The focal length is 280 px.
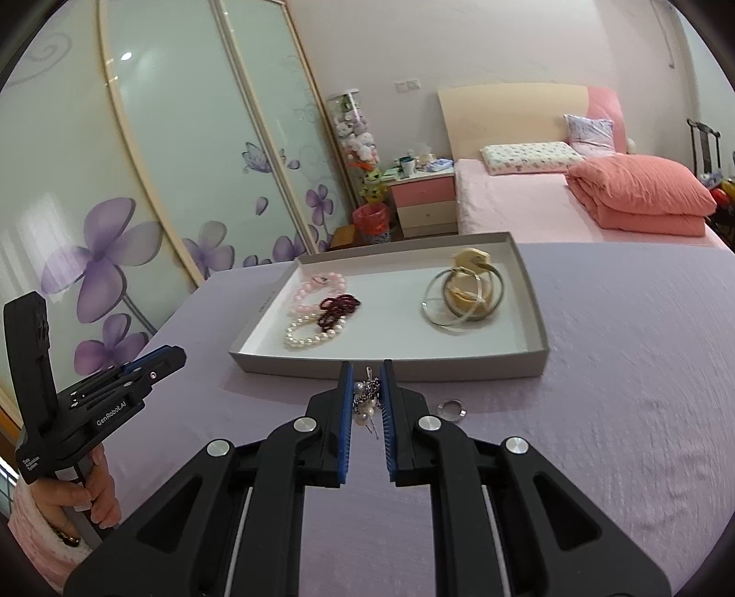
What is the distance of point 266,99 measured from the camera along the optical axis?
1.271m

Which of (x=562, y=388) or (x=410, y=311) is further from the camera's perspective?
(x=410, y=311)

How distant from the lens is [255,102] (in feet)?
3.796

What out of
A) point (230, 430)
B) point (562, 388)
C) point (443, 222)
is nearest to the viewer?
point (562, 388)

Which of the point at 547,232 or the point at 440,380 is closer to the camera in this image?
the point at 440,380

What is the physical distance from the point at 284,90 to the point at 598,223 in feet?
6.192

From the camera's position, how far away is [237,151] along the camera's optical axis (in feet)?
3.750

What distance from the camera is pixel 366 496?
0.171m

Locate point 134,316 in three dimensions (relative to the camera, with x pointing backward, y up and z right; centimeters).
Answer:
(-66.7, -5.5, -72.8)

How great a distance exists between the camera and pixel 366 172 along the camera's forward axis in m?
1.983

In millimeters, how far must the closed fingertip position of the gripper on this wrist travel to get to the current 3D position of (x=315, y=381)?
164

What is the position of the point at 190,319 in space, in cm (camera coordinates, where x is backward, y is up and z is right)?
(-47.6, -4.1, -34.5)

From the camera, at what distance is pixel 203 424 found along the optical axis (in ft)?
0.859

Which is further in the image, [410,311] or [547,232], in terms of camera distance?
[547,232]

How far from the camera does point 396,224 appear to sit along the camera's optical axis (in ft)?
6.965

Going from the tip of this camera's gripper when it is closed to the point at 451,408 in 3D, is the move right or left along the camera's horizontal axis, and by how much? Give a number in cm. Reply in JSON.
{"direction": "right", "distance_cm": 6.7}

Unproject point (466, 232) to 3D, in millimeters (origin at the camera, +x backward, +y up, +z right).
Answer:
(-1084, 268, 404)

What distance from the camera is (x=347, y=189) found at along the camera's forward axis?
86.95 inches

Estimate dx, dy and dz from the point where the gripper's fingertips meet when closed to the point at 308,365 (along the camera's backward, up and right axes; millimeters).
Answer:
(-132, -27, -56)

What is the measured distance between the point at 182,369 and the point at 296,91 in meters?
1.948

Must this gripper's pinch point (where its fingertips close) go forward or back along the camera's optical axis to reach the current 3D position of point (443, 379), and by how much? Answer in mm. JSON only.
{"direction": "forward", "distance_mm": 100}

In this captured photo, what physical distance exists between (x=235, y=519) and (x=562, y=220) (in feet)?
4.102

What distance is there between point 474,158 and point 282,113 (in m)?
1.353

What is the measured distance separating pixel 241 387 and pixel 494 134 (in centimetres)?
211.0

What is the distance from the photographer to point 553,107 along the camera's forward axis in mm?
1327

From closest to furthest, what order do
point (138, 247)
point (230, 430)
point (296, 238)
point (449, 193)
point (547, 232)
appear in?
point (230, 430)
point (138, 247)
point (547, 232)
point (296, 238)
point (449, 193)

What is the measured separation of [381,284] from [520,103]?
1.996 m
